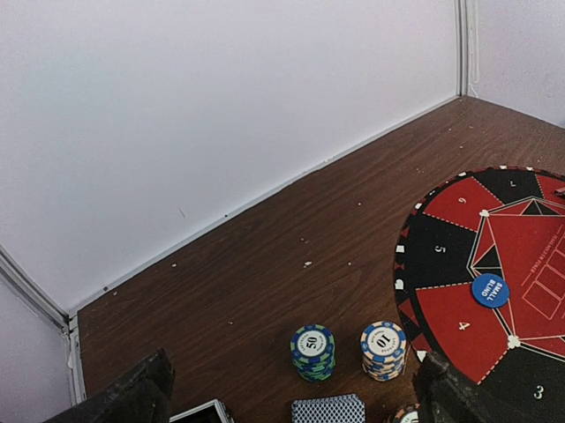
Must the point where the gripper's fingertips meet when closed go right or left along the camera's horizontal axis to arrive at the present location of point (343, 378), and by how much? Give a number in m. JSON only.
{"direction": "right", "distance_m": 0.052}

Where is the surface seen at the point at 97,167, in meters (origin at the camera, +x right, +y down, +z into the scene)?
(-0.288, -0.078, 0.375)

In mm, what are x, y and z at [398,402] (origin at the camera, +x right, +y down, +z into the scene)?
(102, 172, 232)

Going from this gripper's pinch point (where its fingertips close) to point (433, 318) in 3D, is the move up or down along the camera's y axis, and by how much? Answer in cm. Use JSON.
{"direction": "down", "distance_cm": 5.4}

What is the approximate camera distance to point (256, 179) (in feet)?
1.77

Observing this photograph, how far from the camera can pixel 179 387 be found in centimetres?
28.6

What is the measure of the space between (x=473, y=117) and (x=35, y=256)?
0.97 m

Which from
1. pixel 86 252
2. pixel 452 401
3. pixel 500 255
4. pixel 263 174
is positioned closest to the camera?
pixel 452 401

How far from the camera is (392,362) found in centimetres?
22.7

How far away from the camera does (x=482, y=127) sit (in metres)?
0.58

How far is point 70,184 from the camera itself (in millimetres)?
360

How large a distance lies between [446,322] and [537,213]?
25.6 centimetres

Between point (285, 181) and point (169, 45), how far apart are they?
1.062ft

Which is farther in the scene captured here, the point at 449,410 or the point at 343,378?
the point at 343,378

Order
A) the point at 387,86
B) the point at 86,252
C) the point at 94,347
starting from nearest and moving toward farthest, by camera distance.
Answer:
the point at 94,347 → the point at 86,252 → the point at 387,86

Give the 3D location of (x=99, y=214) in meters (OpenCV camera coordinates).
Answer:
(-0.304, -0.009, 0.406)

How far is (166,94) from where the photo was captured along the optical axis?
38.8 centimetres

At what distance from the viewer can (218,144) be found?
0.47m

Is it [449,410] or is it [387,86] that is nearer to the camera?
[449,410]

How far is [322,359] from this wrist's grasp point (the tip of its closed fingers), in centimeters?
16.5

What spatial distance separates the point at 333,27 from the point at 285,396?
586 mm

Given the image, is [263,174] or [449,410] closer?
[449,410]

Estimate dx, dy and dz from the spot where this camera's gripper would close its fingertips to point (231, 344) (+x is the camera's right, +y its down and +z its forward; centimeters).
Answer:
(-7.0, 9.1, 22.8)

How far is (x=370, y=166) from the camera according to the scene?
1.774ft

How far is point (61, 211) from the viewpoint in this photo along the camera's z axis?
36.5 cm

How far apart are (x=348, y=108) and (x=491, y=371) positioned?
53.0 cm

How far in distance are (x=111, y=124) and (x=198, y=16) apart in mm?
204
